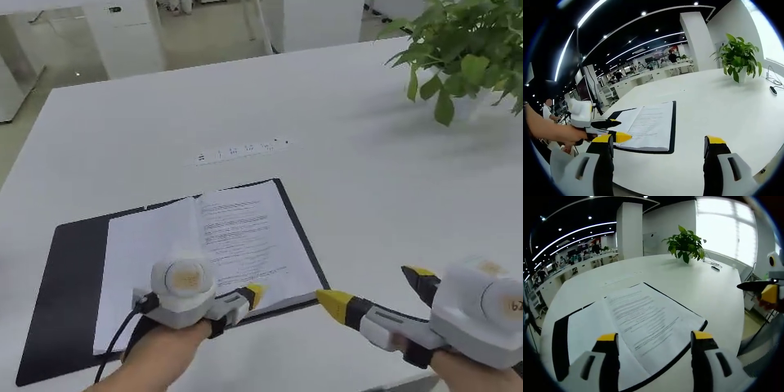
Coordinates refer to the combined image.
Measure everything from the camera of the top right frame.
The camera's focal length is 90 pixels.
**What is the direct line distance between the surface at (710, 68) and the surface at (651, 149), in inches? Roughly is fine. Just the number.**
118

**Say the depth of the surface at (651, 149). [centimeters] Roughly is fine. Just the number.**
24

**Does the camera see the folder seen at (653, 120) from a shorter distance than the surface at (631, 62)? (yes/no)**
yes

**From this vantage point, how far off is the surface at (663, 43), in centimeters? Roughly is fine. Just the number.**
533

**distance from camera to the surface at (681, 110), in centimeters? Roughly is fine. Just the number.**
39

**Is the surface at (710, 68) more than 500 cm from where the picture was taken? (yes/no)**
no

